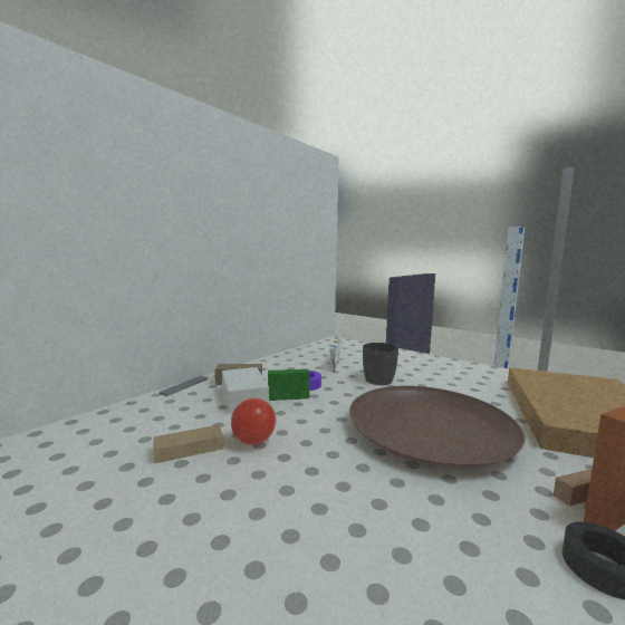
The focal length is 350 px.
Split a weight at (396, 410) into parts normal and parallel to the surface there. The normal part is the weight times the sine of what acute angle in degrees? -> 90°
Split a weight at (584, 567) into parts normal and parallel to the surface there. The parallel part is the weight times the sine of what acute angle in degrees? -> 90°
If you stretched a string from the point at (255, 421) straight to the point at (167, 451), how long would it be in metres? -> 0.103m
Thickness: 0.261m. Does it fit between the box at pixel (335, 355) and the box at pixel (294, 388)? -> no
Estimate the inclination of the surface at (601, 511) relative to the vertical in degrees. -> 0°
